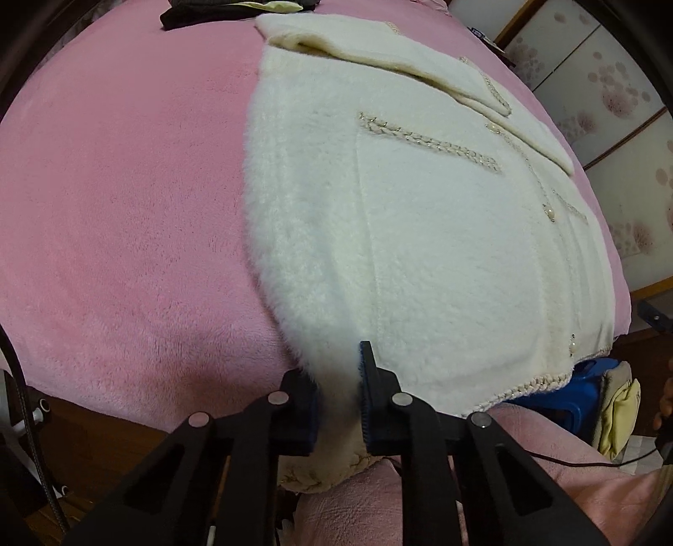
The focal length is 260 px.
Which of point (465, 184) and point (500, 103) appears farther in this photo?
point (500, 103)

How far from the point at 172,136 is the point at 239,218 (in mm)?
85

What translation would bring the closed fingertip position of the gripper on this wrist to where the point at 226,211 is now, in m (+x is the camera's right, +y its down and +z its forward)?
(-0.061, -0.077, 0.003)

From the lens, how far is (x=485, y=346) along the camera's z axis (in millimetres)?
128

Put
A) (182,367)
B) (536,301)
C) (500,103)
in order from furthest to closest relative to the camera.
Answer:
(500,103), (536,301), (182,367)

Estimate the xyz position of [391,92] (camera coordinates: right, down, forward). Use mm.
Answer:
(50, -170, 178)

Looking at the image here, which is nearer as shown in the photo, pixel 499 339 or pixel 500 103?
pixel 499 339

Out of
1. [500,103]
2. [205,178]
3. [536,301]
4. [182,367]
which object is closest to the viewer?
[182,367]

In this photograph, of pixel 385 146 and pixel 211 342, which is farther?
pixel 385 146

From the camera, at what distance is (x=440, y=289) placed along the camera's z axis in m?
0.127

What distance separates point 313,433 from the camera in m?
0.067

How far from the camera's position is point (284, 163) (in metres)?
0.116

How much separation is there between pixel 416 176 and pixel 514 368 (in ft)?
0.472

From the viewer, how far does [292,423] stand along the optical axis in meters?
0.069

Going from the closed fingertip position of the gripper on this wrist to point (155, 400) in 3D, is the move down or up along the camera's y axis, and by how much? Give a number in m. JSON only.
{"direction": "down", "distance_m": 0.025}

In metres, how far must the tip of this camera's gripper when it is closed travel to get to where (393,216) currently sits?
0.079

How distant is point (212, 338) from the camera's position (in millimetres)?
117

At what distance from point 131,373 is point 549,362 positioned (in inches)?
11.31

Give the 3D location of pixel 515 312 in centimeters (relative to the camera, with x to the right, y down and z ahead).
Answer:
(12.1, 1.9, 14.3)

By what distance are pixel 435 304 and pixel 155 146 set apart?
0.199m

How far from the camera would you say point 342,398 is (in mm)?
92

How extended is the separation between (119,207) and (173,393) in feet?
0.375

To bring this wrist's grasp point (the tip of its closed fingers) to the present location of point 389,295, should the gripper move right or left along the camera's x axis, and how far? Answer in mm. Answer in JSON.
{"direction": "right", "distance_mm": 25}

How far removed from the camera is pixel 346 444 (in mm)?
92

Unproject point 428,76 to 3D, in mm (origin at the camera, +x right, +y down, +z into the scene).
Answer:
(116, -260, 229)

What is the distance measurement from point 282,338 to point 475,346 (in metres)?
0.104

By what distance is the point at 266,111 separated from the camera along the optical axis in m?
0.129
